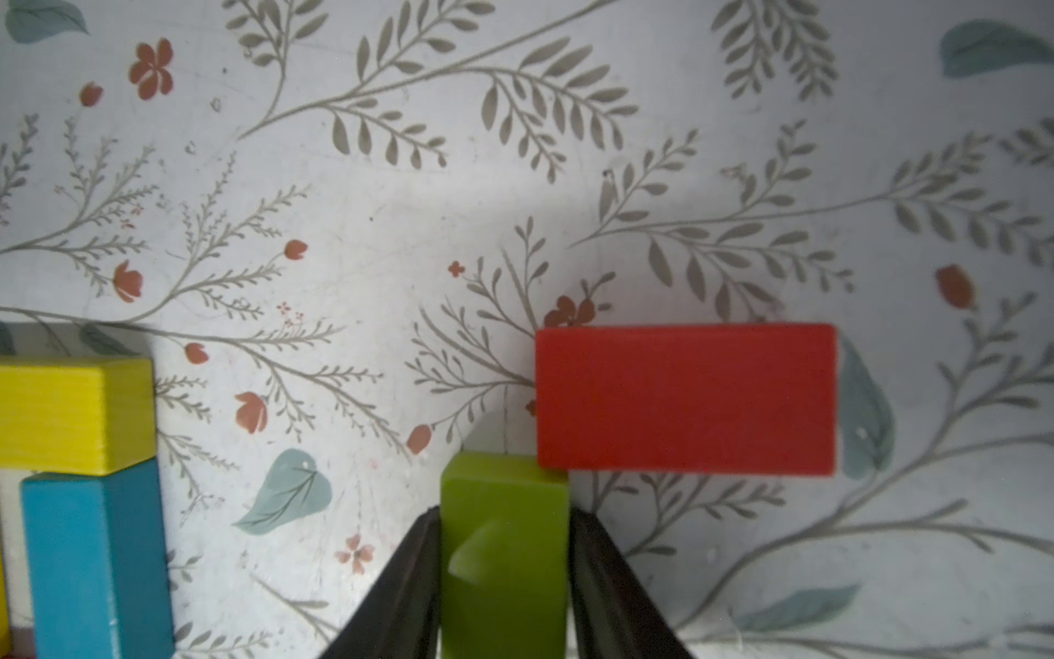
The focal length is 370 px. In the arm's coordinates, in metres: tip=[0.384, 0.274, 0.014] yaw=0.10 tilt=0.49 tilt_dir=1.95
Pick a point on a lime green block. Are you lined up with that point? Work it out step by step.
Lime green block: at (504, 569)
Where the gripper would land: (514, 533)
Offset right in the picture ≈ 0.000 m
Offset up in the picture ≈ -0.003 m
Picture right, in the arm's axes = (cos(yaw), sin(yaw)) = (cos(0.10), sin(0.10)) = (0.995, 0.100)
Picture up, in the arm's axes = (-sin(yaw), cos(yaw)) = (-0.100, 0.995)
Move = offset right × picture right + offset up × picture up = 0.000 × (0.995, 0.100) + (-0.003) × (-0.100, 0.995) = (0.000, -0.003) m
Goal = tip + move = (0.384, 0.274) + (0.000, -0.003) = (0.384, 0.271) m
Length of the move = √(0.000² + (-0.003)²) = 0.003 m
Lined up (within 0.02 m)? 0.003 < 0.02, so yes
